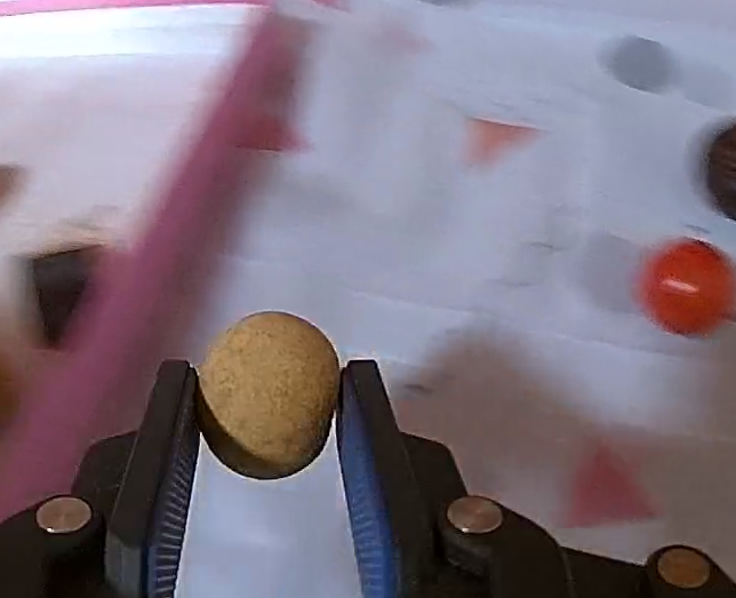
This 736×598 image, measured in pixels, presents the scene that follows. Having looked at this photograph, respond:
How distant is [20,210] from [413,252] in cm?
14.1

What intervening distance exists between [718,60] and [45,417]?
0.29 m

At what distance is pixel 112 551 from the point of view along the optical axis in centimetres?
7.4

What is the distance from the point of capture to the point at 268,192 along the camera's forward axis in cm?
23.1

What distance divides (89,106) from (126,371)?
0.14 meters

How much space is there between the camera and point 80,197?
0.765 ft

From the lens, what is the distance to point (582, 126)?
250 millimetres

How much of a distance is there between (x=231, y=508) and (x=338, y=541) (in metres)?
0.03

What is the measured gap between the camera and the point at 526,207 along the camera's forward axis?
0.23 meters

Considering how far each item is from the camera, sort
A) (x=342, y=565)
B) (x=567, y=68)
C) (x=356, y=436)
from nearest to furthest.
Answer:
1. (x=356, y=436)
2. (x=342, y=565)
3. (x=567, y=68)

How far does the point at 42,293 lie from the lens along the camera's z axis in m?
0.17

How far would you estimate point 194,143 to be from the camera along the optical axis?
208 millimetres

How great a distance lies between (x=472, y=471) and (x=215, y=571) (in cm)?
6.6

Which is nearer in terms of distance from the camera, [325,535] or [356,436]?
[356,436]

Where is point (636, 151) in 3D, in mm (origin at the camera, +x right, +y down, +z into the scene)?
(100, -51, 242)

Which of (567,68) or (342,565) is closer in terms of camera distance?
(342,565)

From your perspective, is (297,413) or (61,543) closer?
(61,543)

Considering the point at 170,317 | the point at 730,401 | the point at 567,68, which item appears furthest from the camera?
the point at 567,68

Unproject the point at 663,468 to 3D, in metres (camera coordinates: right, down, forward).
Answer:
(0.077, 0.046, 0.169)

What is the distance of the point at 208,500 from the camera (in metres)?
0.17

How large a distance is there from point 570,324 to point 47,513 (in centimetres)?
15.6

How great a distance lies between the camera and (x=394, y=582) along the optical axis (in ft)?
0.25

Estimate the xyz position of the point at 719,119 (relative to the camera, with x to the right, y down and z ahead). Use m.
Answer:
(0.142, -0.065, 0.249)
